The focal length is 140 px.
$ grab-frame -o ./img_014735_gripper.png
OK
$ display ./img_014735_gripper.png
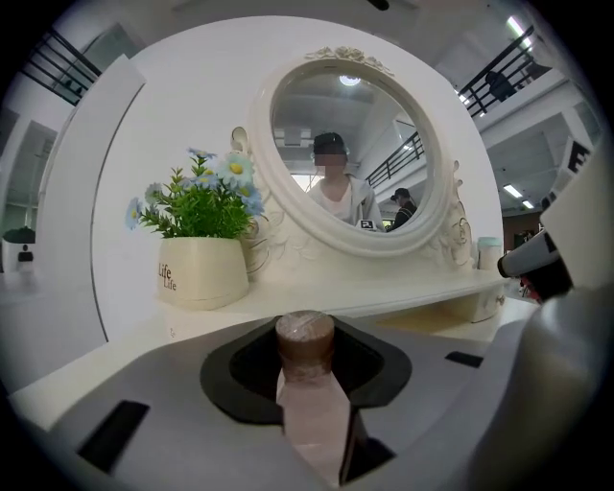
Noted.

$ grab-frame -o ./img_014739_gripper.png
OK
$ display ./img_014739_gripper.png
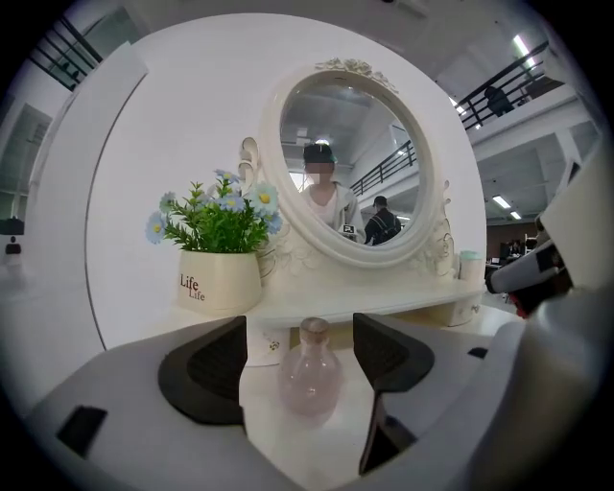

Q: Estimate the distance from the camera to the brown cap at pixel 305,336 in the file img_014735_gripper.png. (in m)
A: 0.07 m
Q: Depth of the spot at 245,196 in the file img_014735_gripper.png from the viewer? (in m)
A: 0.12 m
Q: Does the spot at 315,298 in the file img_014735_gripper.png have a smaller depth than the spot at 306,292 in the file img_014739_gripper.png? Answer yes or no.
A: yes
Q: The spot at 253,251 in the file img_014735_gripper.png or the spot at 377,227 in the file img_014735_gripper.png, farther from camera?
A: the spot at 377,227 in the file img_014735_gripper.png
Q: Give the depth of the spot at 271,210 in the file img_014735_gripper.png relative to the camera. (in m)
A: 0.25 m
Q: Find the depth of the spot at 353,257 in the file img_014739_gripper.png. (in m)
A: 0.30 m
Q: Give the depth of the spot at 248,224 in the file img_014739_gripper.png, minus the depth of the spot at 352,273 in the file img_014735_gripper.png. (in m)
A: -0.10 m
